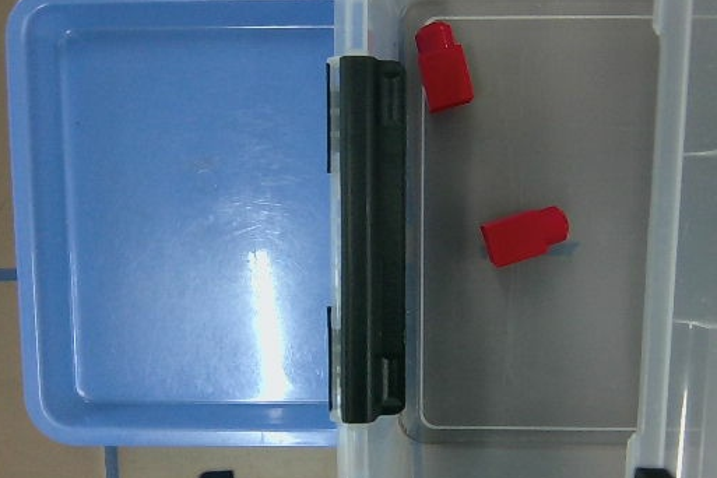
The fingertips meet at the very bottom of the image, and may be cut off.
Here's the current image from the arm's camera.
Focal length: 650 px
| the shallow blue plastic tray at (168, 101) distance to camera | 48.1 cm |
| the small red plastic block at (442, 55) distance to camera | 43.6 cm |
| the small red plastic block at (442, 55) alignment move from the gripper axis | 2.4 cm right; 15.4 cm up |
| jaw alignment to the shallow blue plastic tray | 17.6 cm left; 12.8 cm up |
